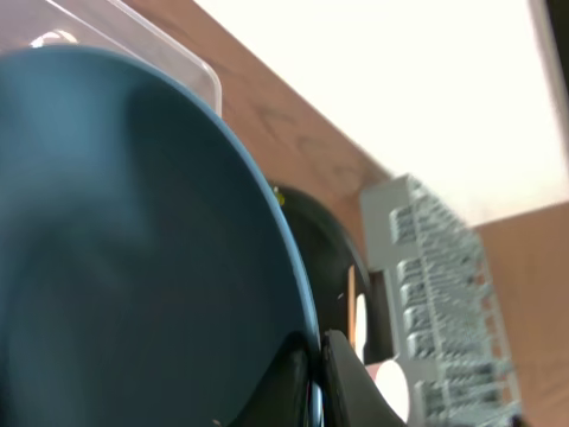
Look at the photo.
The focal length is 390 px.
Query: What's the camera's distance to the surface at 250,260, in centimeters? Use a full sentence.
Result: The estimated depth of the surface at 250,260 from the camera is 13.1 cm.
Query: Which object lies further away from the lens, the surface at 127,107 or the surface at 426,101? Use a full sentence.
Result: Of the surface at 127,107 and the surface at 426,101, the more distant from the viewpoint is the surface at 426,101.
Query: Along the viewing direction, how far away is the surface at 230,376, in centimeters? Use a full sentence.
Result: The depth at the surface at 230,376 is 13.2 cm.
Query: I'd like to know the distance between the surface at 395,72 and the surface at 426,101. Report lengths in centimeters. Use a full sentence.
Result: The 3D distance between the surface at 395,72 and the surface at 426,101 comes to 9.6 cm.
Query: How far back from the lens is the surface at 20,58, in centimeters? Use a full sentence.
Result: The camera is separated from the surface at 20,58 by 13.4 cm.
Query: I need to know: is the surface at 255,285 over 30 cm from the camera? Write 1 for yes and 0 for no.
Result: 0
